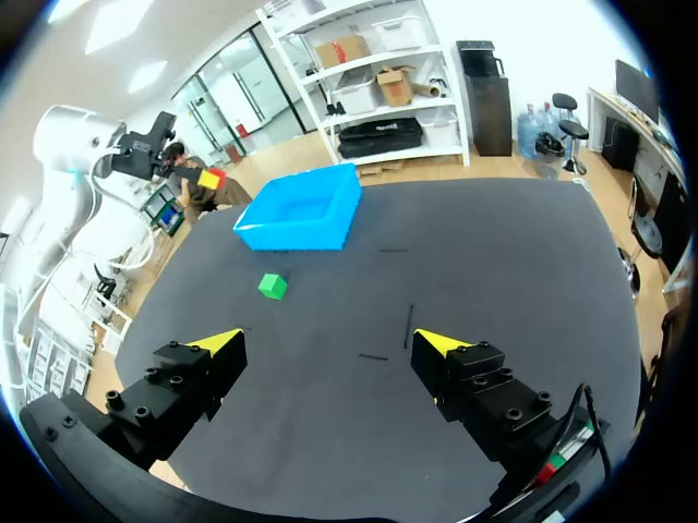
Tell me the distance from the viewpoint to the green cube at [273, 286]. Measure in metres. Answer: 0.35 m
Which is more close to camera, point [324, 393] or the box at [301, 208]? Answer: point [324, 393]
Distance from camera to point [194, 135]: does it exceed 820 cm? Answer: no
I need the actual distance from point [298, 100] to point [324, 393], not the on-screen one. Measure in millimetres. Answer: 3868 mm
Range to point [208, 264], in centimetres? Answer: 54 cm
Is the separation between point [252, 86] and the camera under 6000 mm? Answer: yes
